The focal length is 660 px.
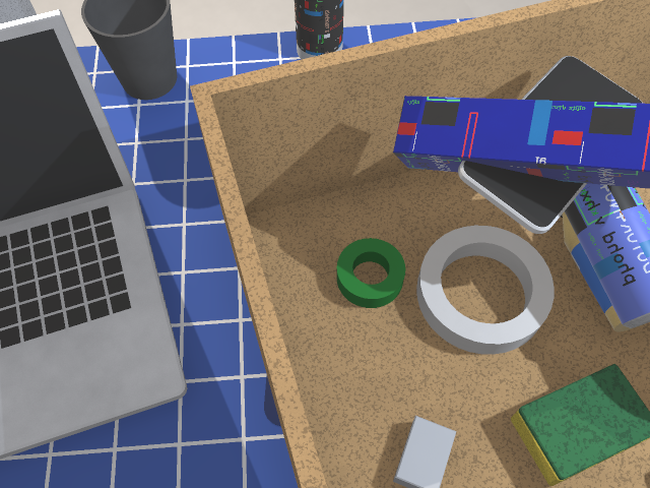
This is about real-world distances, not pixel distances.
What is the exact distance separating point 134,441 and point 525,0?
1.872 metres

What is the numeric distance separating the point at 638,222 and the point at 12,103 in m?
0.482

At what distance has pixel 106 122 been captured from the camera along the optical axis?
21.64 inches

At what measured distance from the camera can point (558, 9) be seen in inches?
20.17

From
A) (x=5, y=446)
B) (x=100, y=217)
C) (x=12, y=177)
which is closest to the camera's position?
(x=5, y=446)

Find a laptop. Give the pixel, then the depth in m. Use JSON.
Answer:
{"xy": [4, 256], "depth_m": 0.584}

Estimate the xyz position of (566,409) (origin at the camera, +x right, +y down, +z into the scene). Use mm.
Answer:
(180, 123, 496)

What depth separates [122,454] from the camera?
511 mm

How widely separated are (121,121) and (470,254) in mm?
380

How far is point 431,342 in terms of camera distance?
0.555 meters

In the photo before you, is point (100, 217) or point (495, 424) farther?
point (100, 217)

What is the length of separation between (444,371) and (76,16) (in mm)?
1836

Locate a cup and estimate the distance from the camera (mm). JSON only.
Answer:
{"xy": [139, 51], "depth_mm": 623}

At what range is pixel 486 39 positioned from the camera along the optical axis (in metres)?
0.513

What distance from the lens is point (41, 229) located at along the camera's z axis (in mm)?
598

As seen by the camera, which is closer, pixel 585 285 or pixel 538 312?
pixel 538 312

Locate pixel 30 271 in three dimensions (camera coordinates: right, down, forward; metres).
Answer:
(-0.262, 0.025, 0.577)

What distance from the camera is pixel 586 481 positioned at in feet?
1.641

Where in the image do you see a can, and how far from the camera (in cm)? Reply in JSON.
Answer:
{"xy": [626, 252], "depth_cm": 48.4}

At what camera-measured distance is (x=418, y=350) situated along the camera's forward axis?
0.551 metres

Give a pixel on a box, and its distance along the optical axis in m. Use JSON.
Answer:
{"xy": [565, 139], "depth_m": 0.444}
